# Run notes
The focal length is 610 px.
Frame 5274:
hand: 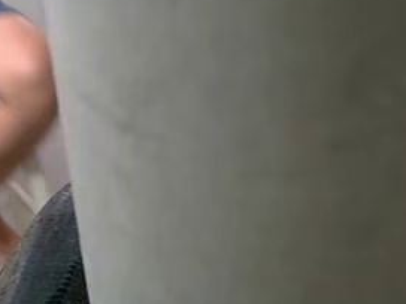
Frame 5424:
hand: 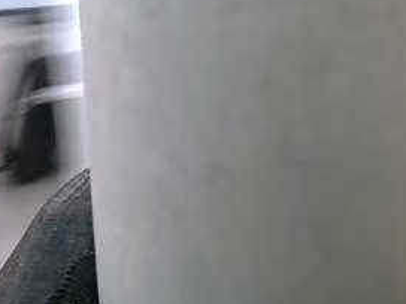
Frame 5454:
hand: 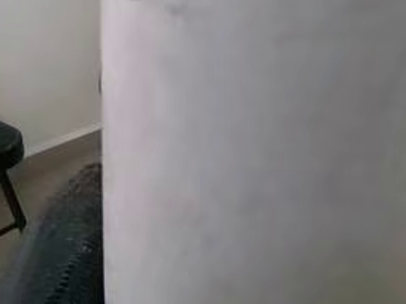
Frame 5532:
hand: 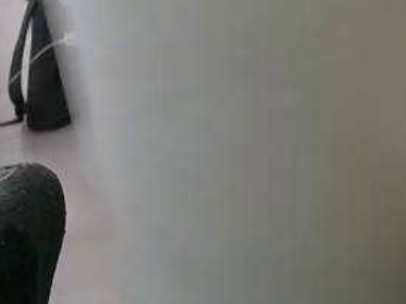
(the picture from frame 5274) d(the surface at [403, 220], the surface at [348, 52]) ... 0.7 in
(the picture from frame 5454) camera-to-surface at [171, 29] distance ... 2.1 in
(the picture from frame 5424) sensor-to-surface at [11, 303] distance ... 2.4 in
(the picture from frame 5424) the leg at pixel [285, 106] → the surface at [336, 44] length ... 0.3 in
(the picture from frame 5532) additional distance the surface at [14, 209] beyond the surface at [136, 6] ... 0.8 in
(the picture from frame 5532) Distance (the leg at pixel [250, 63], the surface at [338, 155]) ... 0.6 in
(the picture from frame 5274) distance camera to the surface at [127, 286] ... 2.2 in
